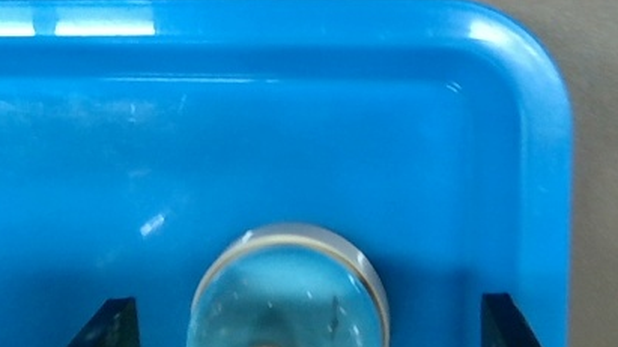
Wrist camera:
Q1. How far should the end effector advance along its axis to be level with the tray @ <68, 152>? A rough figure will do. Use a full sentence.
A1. Along where the gripper points, the separation between its tips and the tray @ <68, 152> is 4 centimetres.

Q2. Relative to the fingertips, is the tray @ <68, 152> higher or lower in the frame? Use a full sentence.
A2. In the frame, the tray @ <68, 152> appears higher than the fingertips.

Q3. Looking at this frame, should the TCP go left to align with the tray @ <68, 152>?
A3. yep

